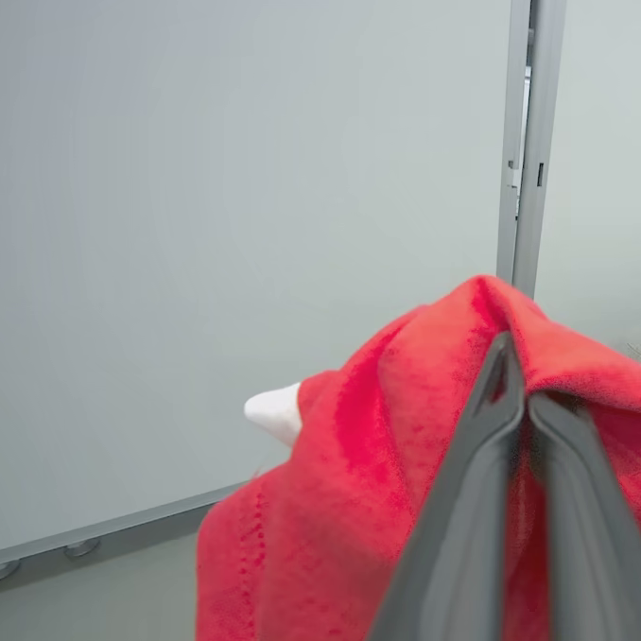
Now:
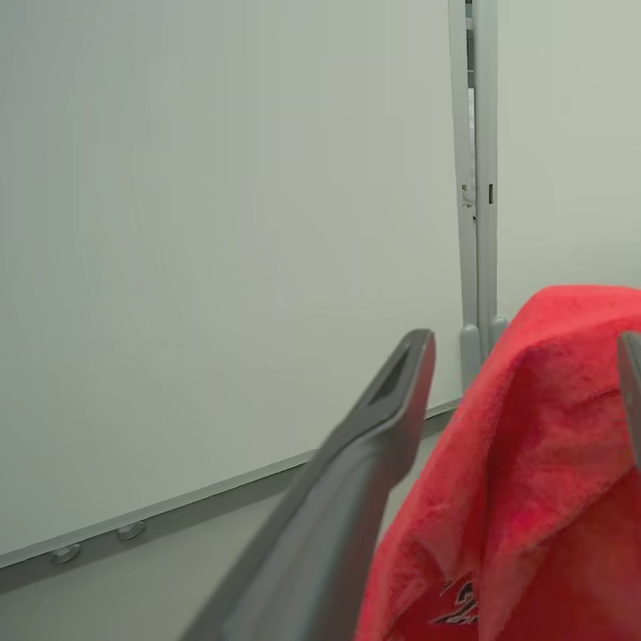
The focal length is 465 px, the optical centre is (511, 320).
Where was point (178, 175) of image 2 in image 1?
[161, 112]
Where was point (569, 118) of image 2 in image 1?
[636, 95]
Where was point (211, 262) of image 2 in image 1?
[197, 228]
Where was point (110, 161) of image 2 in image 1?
[73, 84]
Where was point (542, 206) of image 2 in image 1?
[595, 196]
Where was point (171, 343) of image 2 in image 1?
[140, 327]
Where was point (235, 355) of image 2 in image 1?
[221, 346]
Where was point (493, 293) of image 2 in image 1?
[529, 293]
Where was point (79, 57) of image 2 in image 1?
out of view
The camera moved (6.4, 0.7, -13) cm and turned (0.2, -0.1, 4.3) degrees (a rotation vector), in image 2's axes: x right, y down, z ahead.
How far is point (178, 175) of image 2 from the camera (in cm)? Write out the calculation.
Match in image 1: (161, 112)
Lens distortion: too large to triangulate
Depth ≈ 56.5 cm
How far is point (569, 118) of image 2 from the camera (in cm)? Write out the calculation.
Match in image 1: (636, 95)
Lens distortion: small
Corrected for the turn = (636, 95) rotated by (-0.2, 0.1, -4.3) degrees = (620, 88)
Parallax in x = 620 − 569 = 51 px
Pixels from centre = 620 − 511 = 109 px
Depth = (focal length × move right − pixels from centre × move ahead) ÷ parallax = (465 × 6.4 − 109 × (-13)) ÷ 51 = (2976 − (-1417)) ÷ 51 = 4393 ÷ 51 = 86.1 cm
